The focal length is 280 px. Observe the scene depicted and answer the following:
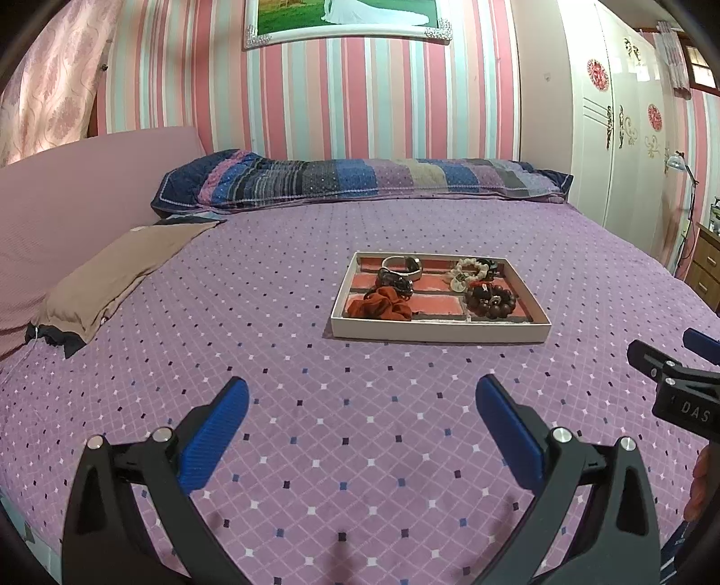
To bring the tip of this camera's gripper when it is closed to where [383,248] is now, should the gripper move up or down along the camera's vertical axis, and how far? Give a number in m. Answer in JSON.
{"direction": "up", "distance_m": 0.151}

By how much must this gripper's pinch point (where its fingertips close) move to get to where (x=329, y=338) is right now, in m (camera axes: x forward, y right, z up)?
(0.267, -0.044, -0.028)

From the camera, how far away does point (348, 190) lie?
1.136 meters

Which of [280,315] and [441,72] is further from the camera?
[441,72]

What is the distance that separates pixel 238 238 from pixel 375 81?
141.1 cm

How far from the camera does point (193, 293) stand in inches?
20.91

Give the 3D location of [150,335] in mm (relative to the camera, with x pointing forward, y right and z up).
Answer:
(397, -383, -74)

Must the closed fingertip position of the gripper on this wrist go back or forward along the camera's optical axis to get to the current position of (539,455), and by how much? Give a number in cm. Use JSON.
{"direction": "back", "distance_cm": 7.3}

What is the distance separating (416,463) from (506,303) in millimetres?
315

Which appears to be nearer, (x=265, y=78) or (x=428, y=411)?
(x=428, y=411)

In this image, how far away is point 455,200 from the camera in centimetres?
112.7

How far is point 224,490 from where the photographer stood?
19.4 cm

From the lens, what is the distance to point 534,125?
4.374 feet

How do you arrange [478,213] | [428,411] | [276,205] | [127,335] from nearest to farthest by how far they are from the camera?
[428,411]
[127,335]
[478,213]
[276,205]

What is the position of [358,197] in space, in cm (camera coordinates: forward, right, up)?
(113.9, -0.6, 42.0)

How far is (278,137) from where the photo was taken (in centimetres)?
155.2

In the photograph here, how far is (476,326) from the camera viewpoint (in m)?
0.356

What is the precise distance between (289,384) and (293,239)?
1.720ft

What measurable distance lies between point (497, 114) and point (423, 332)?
6.343 feet

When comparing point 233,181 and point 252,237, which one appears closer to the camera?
point 252,237

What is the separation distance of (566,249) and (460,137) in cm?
130.9

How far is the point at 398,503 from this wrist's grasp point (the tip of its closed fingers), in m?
0.166

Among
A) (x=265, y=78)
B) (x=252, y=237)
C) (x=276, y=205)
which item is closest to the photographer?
(x=252, y=237)

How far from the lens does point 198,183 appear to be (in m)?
1.153

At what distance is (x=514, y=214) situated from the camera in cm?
96.4

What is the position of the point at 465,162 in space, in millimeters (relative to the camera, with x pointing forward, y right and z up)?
(1367, 598, 756)

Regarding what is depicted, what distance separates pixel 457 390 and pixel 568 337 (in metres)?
0.235
